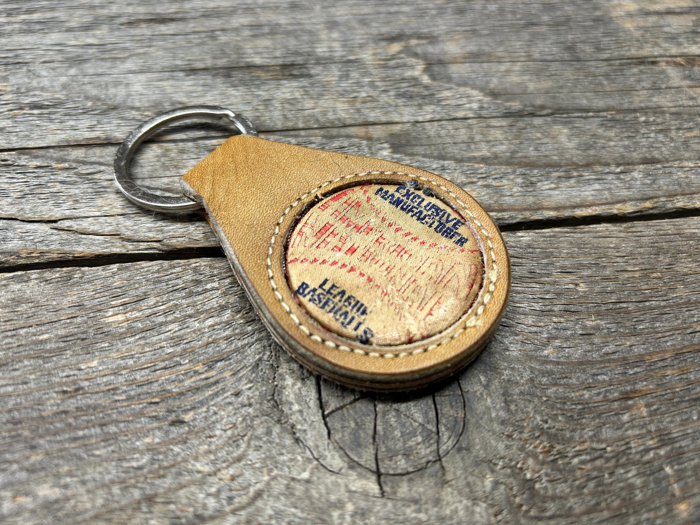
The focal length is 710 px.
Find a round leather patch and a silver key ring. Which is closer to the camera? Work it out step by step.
Round leather patch: at (384, 263), depth ≈ 14.1 cm
Silver key ring: at (148, 132), depth ≈ 17.2 cm
Comparison: 14.1 < 17.2
Closer: round leather patch
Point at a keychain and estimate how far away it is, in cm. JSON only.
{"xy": [343, 254], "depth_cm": 14.2}
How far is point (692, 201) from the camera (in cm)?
17.1
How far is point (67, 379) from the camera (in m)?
0.138
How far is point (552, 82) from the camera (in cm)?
19.6
